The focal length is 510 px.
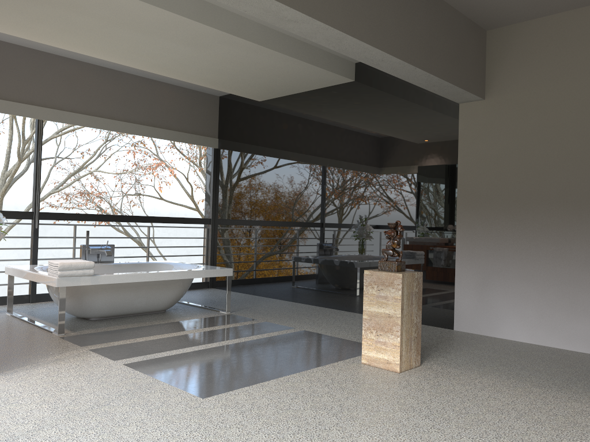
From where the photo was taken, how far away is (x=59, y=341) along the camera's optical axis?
4.20 meters

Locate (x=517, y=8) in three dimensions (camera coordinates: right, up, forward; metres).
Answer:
(1.98, 1.84, 4.54)

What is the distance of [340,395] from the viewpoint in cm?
307

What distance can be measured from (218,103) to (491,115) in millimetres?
4390

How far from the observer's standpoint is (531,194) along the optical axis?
4.71 m

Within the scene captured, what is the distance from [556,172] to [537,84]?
85 cm

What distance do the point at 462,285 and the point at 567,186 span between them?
1.35 metres

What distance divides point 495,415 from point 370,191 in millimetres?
3435

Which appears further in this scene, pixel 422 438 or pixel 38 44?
pixel 38 44

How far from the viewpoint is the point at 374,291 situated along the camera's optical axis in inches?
147

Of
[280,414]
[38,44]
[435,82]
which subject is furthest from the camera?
[38,44]

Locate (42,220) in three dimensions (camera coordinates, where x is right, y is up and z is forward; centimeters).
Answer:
(-365, -7, 740)

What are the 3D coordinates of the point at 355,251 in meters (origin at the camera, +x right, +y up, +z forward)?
(0.72, -0.42, 6.08)

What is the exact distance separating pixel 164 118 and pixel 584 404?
6.10 metres

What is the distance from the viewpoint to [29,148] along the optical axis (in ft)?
61.7

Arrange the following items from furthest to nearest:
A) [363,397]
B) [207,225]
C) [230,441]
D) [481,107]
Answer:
1. [207,225]
2. [481,107]
3. [363,397]
4. [230,441]

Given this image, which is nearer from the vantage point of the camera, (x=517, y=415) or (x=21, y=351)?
(x=517, y=415)

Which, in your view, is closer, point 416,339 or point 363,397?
point 363,397

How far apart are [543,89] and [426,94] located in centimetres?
120

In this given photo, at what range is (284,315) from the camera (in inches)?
225

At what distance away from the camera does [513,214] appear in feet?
15.8

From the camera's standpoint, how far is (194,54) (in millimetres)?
5397

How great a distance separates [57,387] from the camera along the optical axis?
3.06 m
